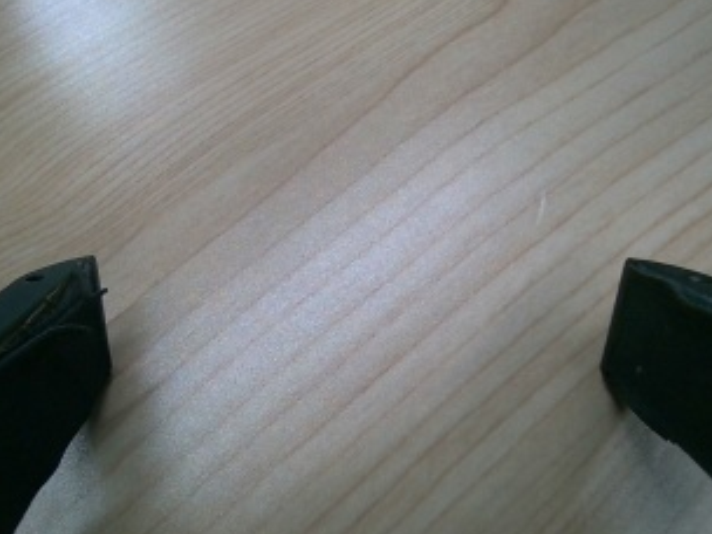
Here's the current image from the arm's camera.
shallower of the spot at <10, 507> and the spot at <549, 244> ... spot at <10, 507>
shallower of the spot at <22, 467> and the spot at <134, 340> ... spot at <22, 467>
shallower of the spot at <305, 476> and the spot at <319, 115> ... spot at <305, 476>
camera depth of the spot at <62, 19> (inches) ... 5.2
